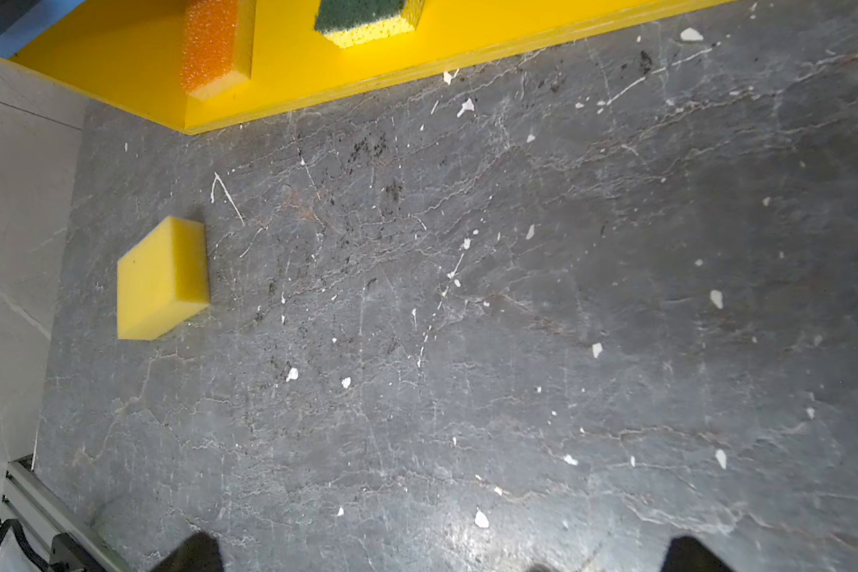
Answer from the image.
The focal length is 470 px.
For a loop over y counting down from height-1 in top-left-origin pixel coordinates, which is reached first, the yellow sponge at (161, 269) or the orange sponge at (221, 6)?
=> the yellow sponge
Measuring the gap starting at the gripper and ending at the yellow sponge at (161, 269), which direction would the ruler point, from the camera's view, left or right?
=> left
Working up from the photo's lower edge, would the orange sponge at (221, 6) be met sooner than the yellow sponge at (161, 269)?
=> no
